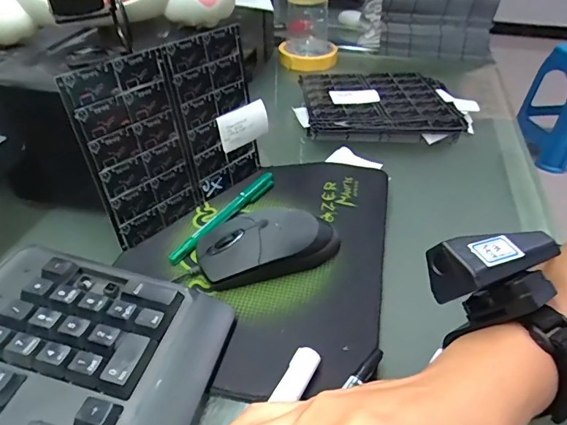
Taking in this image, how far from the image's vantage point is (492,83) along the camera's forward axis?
63.8 centimetres

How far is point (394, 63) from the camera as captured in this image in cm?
74.0

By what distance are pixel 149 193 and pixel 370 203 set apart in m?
0.193

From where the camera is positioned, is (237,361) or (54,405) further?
(237,361)

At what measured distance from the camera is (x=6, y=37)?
0.363 metres

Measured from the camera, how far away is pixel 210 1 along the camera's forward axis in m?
0.401

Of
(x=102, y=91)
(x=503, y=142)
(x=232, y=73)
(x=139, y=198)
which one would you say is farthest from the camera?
(x=503, y=142)

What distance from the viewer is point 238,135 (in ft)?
1.351

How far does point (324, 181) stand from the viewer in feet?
1.376

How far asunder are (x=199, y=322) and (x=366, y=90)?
376mm

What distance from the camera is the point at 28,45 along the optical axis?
37.9 centimetres

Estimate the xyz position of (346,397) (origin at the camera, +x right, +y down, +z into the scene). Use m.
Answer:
(0.026, 0.076, 0.178)

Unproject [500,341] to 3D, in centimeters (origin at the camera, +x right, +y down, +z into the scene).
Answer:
(10.7, 6.3, 21.4)

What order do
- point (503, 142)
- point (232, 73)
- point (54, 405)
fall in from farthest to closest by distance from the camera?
1. point (503, 142)
2. point (232, 73)
3. point (54, 405)

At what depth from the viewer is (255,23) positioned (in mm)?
631

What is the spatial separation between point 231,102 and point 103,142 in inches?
5.01

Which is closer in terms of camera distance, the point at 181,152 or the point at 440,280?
the point at 440,280

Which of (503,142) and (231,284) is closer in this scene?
(231,284)

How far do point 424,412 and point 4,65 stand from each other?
380 millimetres

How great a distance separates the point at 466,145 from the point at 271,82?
1.071 feet

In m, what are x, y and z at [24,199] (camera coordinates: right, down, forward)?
(-0.246, -0.012, 0.414)

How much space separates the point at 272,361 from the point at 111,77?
22.5 cm

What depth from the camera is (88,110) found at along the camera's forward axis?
0.989 ft
